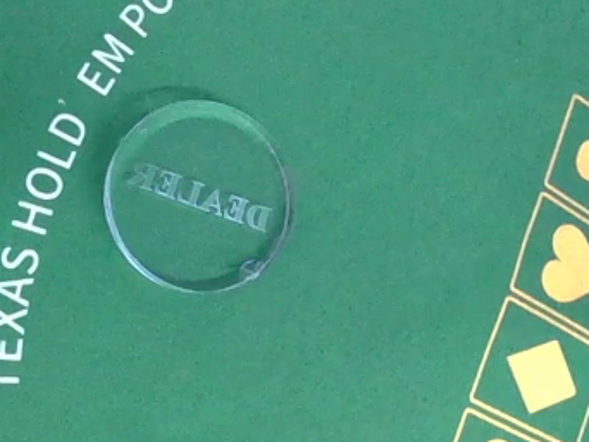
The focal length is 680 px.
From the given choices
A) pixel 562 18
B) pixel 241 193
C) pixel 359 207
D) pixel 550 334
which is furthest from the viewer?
pixel 562 18

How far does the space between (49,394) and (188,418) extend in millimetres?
44

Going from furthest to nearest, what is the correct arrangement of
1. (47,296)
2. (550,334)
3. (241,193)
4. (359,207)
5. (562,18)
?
1. (562,18)
2. (550,334)
3. (359,207)
4. (241,193)
5. (47,296)

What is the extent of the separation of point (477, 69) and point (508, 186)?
4.6 centimetres

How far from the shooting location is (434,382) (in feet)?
0.805

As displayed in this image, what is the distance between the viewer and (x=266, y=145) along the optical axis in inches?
8.95

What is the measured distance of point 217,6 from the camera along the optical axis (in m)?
0.230

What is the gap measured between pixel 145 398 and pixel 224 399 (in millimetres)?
26

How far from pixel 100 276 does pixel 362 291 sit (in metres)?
0.091

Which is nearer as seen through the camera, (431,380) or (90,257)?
(90,257)

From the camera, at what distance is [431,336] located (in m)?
0.247

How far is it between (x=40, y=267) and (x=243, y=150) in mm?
75

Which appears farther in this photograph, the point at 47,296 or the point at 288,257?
the point at 288,257

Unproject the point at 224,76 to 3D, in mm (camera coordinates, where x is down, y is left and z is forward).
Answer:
(-47, 24, 227)

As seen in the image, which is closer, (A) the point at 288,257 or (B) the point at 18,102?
(B) the point at 18,102

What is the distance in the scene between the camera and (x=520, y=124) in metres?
0.276

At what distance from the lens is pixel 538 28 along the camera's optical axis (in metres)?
0.286

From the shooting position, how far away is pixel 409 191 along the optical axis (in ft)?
0.823

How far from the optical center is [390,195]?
0.812 feet

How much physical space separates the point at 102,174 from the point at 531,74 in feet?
0.576

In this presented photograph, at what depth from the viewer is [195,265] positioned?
21.3 centimetres

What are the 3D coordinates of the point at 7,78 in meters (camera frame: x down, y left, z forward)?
(-0.043, 0.086, 0.199)

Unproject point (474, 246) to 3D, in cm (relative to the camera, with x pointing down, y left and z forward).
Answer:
(1.0, -6.7, 26.0)
